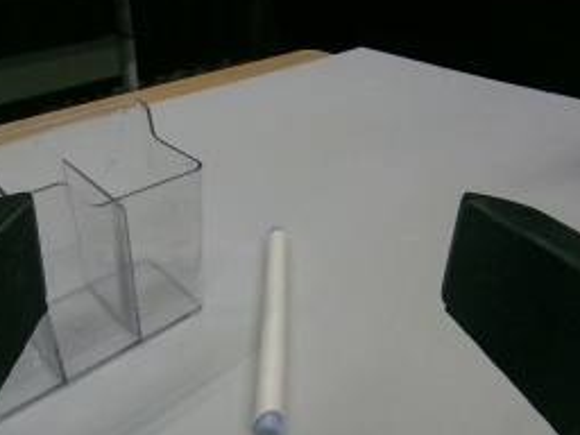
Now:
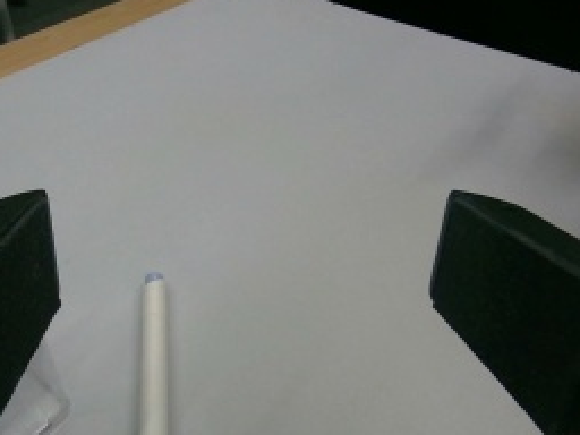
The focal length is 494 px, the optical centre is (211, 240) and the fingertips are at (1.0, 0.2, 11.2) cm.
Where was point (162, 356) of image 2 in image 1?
[282, 280]
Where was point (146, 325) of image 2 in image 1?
[269, 259]
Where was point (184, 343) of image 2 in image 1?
[299, 277]
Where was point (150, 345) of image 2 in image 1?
[273, 271]
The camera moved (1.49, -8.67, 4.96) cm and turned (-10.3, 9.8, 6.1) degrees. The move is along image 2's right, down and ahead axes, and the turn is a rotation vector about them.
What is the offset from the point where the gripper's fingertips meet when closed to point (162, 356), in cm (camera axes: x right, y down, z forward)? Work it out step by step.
In image 1: (282, 280)
Lens distortion: small
With the camera's turn undone = (282, 280) rotated by (10.3, -9.8, -6.1) degrees = (196, 188)
Parallax in y = 188 - 356 = -168 px
Pixels from centre = 188 - 240 = -52 px
Depth = (focal length * move down - pixels from centre * move ahead) / parallax = (494 * (-8.67) - (-52) * 4.96) / (-168) = (-4282.98 - (-257.92)) / (-168) = -4025.06 / (-168) = 24.0 cm
Right of the camera = (x - centre x) * depth / focal length = (162 - 211) * 24.0 / 494 = -2.4 cm
Down from the camera = (y - centre y) * depth / focal length = (356 - 240) * 24.0 / 494 = 5.6 cm
Offset = (right, down, depth) - fingertips = (-2.4, 5.6, 24.0) - (1.0, 0.2, 11.2) = (-3.4, 5.4, 12.8) cm
Between the fingers? no
